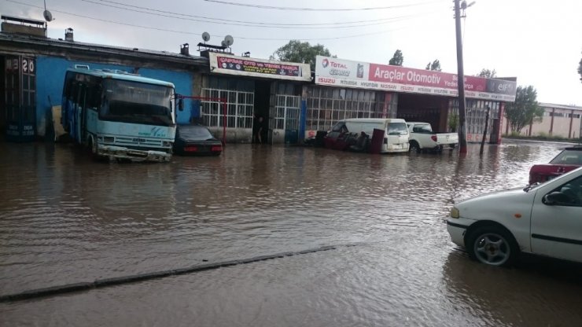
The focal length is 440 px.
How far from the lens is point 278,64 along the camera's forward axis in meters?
24.4

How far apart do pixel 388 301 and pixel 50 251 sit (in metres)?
4.01

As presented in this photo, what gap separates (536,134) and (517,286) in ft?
205

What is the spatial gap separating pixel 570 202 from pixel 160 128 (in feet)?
37.4

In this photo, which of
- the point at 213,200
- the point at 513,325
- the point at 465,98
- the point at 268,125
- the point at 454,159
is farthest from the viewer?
the point at 465,98

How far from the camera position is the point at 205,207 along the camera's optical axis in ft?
27.0

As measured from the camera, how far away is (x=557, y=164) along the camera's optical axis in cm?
912

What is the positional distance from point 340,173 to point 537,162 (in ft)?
40.4

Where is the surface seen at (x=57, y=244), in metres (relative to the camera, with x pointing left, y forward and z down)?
(2.97, 5.59, 1.03)

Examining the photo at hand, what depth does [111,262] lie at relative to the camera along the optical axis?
16.5 feet

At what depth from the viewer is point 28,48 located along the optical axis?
60.1 feet

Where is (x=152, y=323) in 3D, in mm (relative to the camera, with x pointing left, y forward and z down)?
(1151, 3639, 1327)

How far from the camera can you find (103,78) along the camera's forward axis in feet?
42.6

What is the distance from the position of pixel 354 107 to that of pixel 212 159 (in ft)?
48.4

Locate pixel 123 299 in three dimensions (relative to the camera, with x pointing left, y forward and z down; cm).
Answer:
(157, 409, 127)

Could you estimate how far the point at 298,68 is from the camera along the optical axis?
25.2m

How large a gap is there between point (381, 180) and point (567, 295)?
821 centimetres

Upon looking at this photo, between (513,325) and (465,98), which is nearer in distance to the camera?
(513,325)

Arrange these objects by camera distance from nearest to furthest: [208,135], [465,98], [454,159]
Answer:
[208,135], [454,159], [465,98]

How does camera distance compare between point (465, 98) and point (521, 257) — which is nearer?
point (521, 257)

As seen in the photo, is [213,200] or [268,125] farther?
[268,125]

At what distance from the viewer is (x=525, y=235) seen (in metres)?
5.10

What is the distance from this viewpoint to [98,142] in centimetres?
1290
